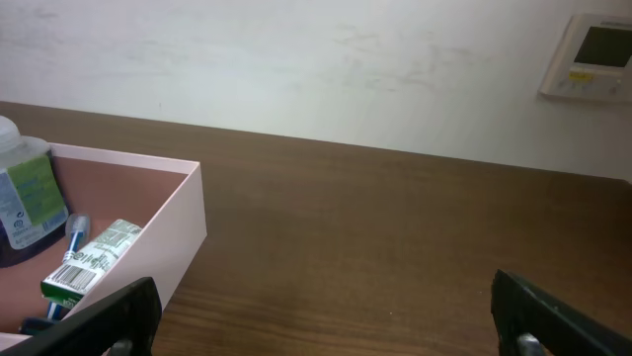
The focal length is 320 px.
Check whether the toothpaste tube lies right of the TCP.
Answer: No
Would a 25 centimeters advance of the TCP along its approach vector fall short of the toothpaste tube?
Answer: No
